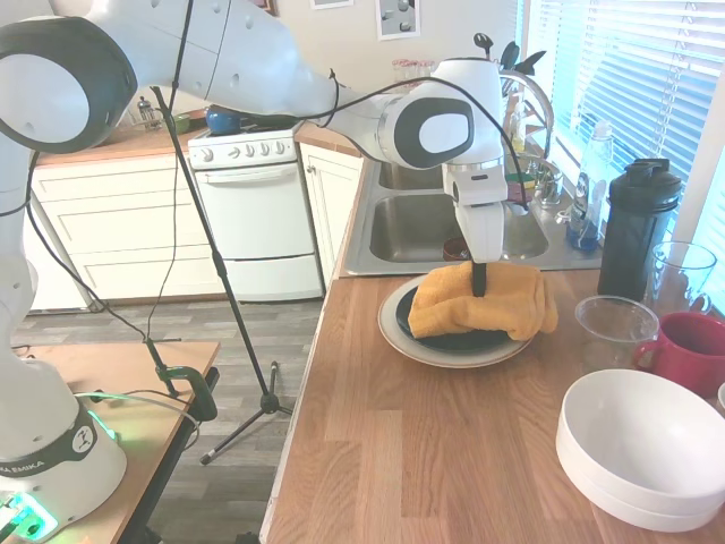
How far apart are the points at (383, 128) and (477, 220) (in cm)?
16.9
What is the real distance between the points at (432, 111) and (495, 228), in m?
0.17
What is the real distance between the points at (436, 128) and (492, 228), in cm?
14.6
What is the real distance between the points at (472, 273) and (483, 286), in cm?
3.1
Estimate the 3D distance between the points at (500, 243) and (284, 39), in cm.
35.3
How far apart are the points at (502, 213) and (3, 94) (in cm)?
51.8
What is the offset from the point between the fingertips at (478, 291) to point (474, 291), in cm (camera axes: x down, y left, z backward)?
0.0, 1.0, 0.9
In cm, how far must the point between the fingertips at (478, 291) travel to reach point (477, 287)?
1.7
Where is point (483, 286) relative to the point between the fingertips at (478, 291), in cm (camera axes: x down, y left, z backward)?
-1.0, -0.3, 1.6
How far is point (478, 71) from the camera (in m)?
0.55
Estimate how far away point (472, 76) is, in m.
0.55
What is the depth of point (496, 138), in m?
0.60
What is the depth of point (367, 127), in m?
0.61
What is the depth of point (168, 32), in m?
0.41
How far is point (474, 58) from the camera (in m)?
0.55
